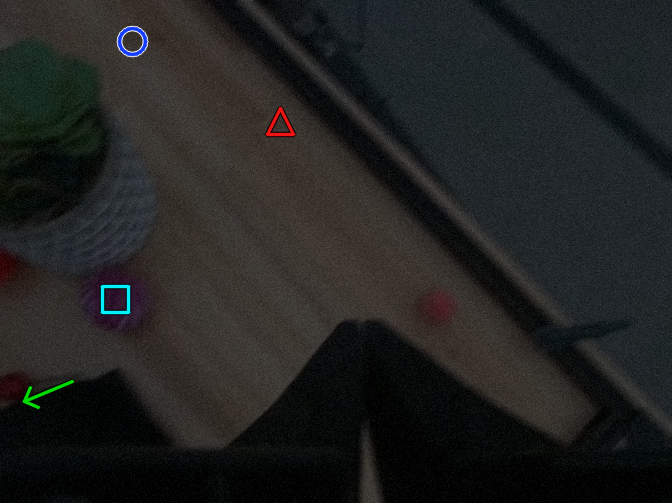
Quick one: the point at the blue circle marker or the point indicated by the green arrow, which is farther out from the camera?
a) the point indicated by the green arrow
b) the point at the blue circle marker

b

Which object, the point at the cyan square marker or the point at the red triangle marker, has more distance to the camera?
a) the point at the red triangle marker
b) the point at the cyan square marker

a

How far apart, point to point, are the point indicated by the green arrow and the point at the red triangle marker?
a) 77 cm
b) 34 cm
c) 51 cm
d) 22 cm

b

